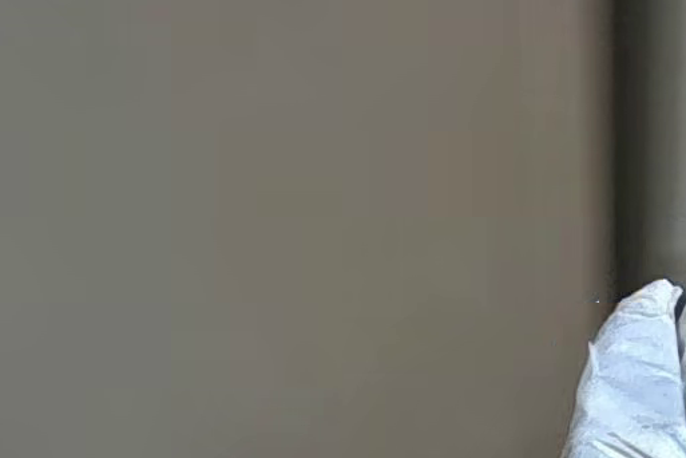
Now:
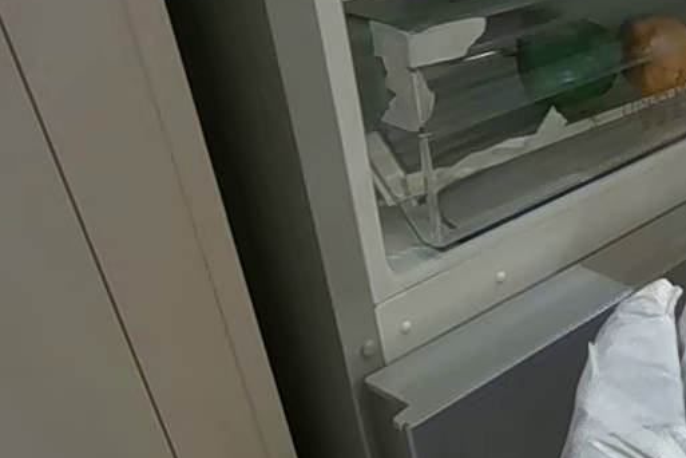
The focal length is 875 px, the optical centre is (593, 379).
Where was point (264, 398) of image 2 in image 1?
[587, 281]
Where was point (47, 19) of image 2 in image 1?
out of view
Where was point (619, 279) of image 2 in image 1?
out of view
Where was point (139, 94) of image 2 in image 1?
[562, 13]
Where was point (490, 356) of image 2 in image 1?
out of view
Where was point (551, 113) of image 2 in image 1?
out of view
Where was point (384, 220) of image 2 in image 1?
out of view
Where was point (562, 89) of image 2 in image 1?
out of view
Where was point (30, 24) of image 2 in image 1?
out of view
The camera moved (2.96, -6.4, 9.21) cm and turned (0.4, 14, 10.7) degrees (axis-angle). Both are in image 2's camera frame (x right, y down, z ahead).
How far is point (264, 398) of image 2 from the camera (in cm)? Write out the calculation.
Match in image 1: (587, 281)
Lens distortion: small
Without the rotation = (587, 281) rotated by (-0.4, -14, -10.7) degrees = (351, 307)
Shift in y = 307 - 398 = -91 px
Pixels from centre = 307 - 379 = -72 px
Depth = (focal length · move down - pixels from centre · move ahead) / shift = (875 · (-6.4) - (-72) · 9.21) / (-91) = (-5600 - (-663.12)) / (-91) = -4936.88 / (-91) = 54.3 cm
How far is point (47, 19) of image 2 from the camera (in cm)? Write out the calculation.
Match in image 1: out of view, so can't triangulate
Estimated depth ≈ 37.2 cm
